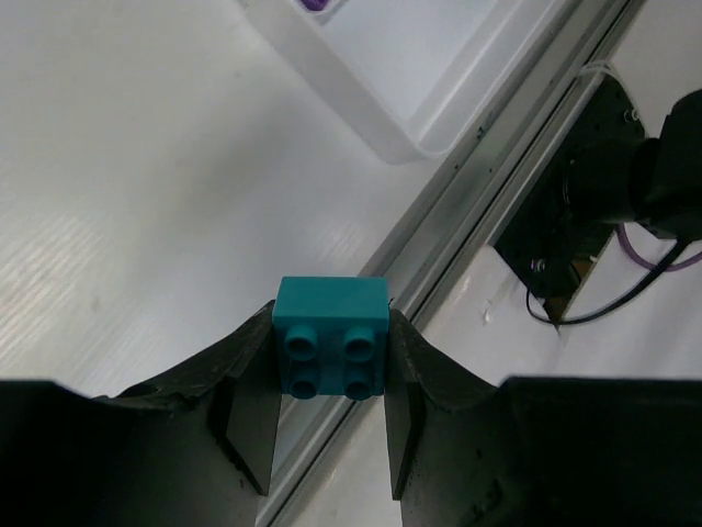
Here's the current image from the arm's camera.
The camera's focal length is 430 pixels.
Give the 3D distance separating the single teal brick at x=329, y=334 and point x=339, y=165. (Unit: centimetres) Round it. ~17 centimeters
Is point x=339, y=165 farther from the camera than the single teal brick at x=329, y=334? yes
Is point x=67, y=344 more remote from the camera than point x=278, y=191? no
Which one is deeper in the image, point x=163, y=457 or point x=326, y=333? point x=326, y=333
